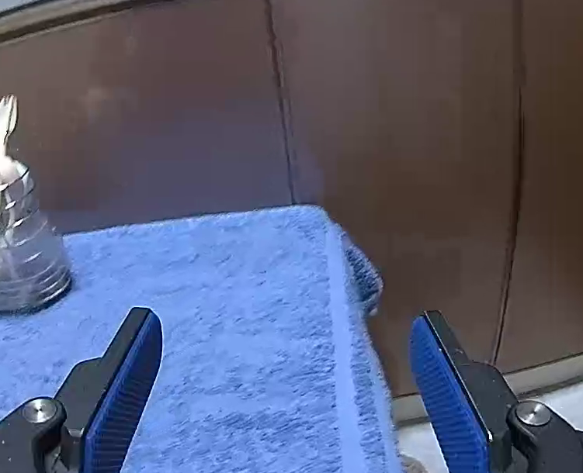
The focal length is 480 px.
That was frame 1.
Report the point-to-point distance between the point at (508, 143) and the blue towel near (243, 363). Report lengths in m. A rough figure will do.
0.43 m
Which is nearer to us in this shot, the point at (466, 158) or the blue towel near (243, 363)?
the blue towel near (243, 363)
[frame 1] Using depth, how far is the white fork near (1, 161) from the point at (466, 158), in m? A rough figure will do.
0.52 m
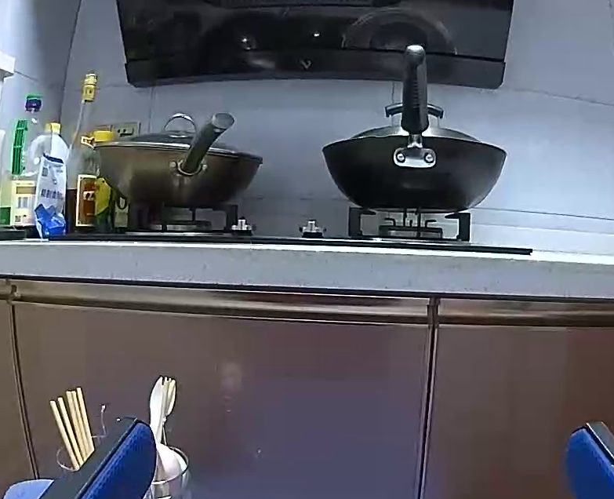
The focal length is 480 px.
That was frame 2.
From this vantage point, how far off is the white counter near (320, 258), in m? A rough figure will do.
0.53 m
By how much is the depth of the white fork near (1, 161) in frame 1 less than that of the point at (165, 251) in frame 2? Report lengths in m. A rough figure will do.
0.17 m
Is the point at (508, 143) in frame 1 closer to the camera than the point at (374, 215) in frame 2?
yes
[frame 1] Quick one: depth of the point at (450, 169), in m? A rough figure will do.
0.57 m
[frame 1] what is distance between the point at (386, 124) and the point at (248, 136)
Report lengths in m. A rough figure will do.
0.16 m
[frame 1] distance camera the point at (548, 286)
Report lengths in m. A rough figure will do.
0.67 m
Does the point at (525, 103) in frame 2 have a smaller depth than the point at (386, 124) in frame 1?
no
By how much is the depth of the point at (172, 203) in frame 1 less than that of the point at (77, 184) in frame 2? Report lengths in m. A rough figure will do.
0.34 m
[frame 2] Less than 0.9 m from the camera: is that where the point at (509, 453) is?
yes
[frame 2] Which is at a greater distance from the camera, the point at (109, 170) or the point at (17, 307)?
the point at (109, 170)
